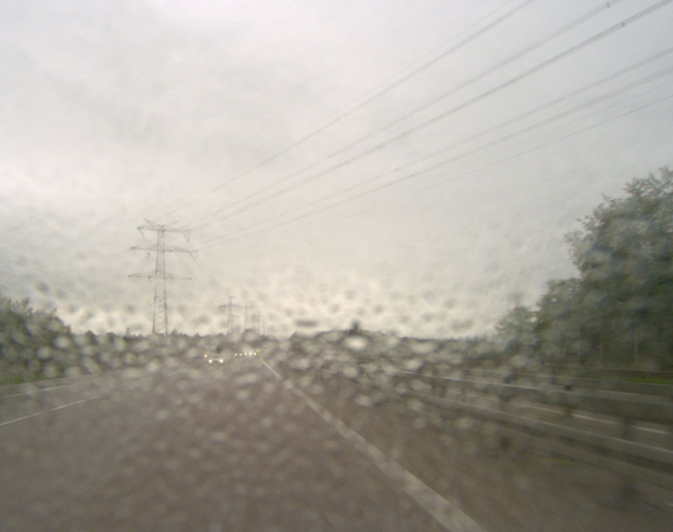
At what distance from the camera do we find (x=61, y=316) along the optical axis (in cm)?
4004

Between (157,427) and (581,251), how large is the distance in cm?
3865

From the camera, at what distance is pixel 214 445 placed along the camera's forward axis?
7.29 meters

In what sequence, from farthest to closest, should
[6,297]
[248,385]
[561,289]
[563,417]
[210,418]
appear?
[561,289], [6,297], [248,385], [210,418], [563,417]

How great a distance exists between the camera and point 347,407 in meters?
12.4

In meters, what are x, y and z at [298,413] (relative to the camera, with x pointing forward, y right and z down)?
(11.18, -1.05, 3.86)

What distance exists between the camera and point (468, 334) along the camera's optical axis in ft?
181

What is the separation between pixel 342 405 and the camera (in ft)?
42.5

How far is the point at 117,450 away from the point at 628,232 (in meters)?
40.0

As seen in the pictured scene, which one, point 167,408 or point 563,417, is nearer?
point 563,417

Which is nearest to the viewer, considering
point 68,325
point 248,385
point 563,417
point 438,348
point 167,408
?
point 563,417

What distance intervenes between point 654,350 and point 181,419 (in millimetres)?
36374

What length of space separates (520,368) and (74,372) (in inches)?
1559

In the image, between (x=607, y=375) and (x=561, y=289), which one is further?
(x=561, y=289)

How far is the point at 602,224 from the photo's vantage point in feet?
135

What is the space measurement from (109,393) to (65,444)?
34.5 feet

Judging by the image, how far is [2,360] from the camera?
29.7 m

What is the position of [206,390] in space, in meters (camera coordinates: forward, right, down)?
(17.69, -5.65, 5.26)

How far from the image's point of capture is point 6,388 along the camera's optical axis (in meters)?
19.4

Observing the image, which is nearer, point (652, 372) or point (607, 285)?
point (652, 372)

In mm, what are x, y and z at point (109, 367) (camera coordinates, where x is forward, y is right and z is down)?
(40365, -23150, 9964)

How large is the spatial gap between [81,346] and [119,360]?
263 inches

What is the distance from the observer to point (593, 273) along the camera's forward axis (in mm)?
38189
